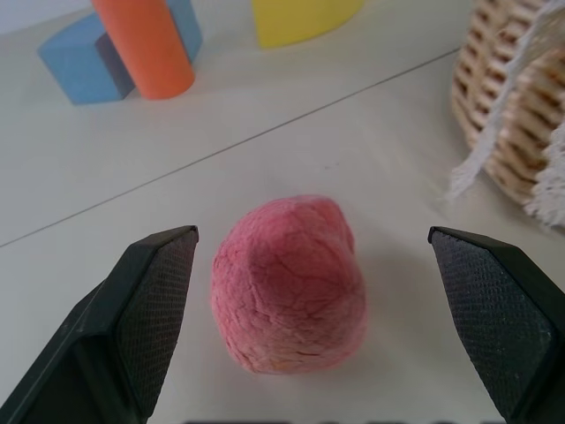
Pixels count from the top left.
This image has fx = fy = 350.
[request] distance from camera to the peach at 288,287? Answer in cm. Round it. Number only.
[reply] 11
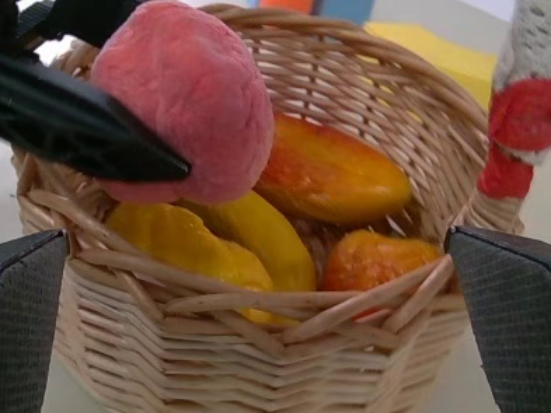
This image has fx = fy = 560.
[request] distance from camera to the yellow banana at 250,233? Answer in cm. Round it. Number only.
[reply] 25
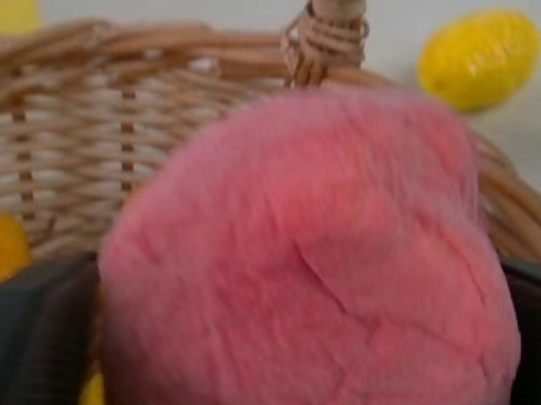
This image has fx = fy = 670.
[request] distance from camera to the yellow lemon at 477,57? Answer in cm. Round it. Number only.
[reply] 36
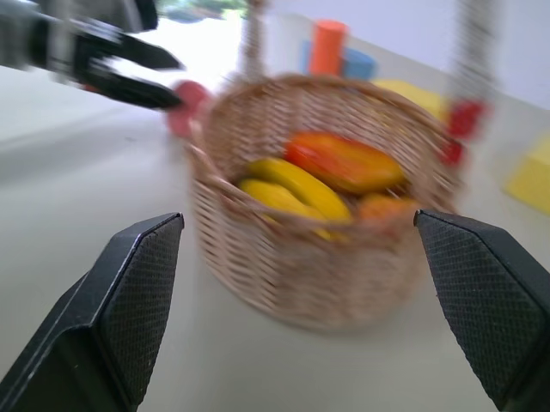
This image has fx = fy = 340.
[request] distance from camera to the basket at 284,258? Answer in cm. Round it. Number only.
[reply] 19
